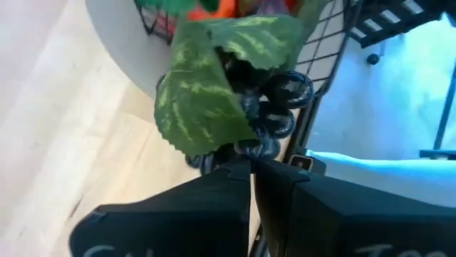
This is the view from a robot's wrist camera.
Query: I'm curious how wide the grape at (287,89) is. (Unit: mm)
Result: 25 mm
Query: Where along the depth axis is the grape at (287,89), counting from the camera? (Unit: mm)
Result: 112 mm
